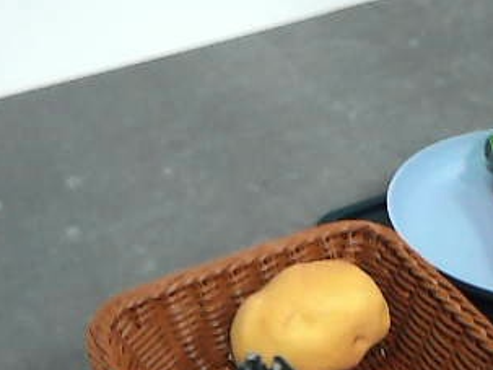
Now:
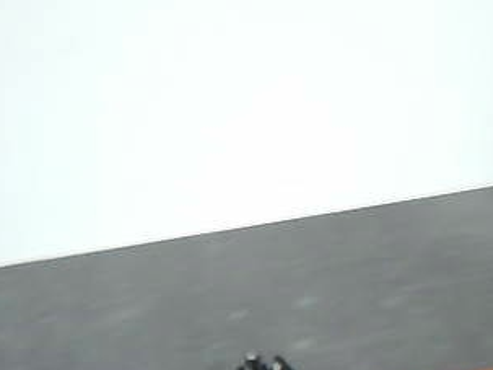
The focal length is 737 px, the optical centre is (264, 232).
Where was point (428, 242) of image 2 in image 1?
[202, 98]
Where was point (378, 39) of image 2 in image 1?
out of view
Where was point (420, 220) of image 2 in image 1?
[193, 74]
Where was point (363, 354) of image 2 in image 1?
[137, 235]
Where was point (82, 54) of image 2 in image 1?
out of view
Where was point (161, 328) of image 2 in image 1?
out of view
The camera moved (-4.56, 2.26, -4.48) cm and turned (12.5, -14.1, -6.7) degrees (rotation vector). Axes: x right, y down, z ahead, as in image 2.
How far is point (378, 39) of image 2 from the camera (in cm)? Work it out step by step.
Match in image 1: out of view, so can't triangulate
Estimated depth ≈ 79.1 cm
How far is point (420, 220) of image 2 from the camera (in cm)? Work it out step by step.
Match in image 1: (193, 74)
Lens distortion: small
With the camera's turn undone = (193, 74) rotated by (-12.5, 14.1, 6.7) degrees = (385, 240)
Parallax in x = 385 - 420 = -35 px
Pixels from centre = 385 - 264 = 121 px
Depth = (focal length * move right - pixels from centre * move ahead) / parallax = (737 * (-4.56) - 121 * (-4.48)) / (-35) = (-3360.72 - (-542.08)) / (-35) = -2818.64 / (-35) = 80.5 cm
